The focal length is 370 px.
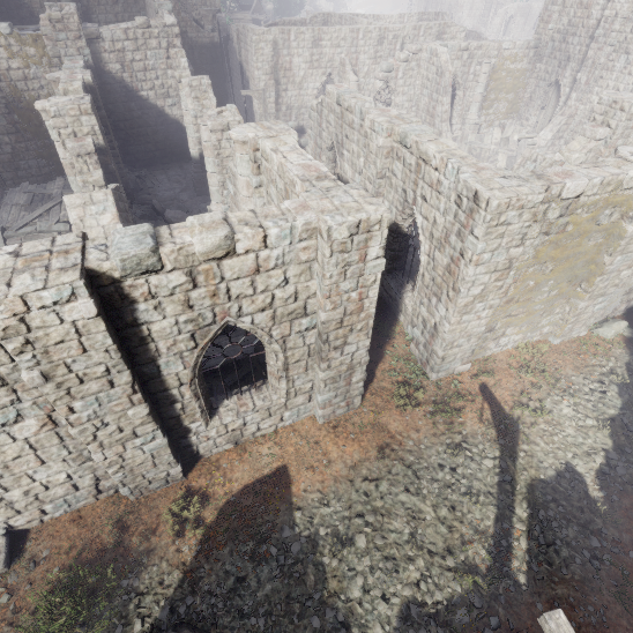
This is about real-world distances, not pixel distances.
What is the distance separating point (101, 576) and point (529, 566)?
29.0 ft

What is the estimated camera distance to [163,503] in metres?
9.09

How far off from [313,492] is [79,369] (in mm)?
6033

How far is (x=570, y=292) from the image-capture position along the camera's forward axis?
11.2 metres

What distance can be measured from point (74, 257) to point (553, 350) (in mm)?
13584

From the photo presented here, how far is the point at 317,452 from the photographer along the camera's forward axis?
9.99 meters

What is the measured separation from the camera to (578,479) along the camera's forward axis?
369 inches

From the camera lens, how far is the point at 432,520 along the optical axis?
8.75m

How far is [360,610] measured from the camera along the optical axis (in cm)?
760

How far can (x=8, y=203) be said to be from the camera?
15962mm

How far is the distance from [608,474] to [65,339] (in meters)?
12.1

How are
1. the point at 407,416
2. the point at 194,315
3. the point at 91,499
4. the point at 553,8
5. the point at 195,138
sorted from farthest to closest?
the point at 553,8, the point at 195,138, the point at 407,416, the point at 91,499, the point at 194,315

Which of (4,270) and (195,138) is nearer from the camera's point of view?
(4,270)

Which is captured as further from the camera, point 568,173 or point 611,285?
point 611,285

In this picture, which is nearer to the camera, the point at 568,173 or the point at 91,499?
the point at 568,173

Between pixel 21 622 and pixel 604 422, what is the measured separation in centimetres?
1435

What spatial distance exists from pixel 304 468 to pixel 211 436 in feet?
8.14

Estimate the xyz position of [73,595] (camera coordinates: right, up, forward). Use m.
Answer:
(-4.93, -5.63, 7.80)

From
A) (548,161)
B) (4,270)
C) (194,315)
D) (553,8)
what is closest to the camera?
(4,270)

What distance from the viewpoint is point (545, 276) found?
33.6 ft

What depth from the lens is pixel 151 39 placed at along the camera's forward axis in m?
18.8

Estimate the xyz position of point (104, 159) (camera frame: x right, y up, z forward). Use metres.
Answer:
(-7.54, 5.60, 12.77)

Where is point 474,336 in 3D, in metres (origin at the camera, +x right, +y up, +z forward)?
(4.51, -0.54, 10.67)
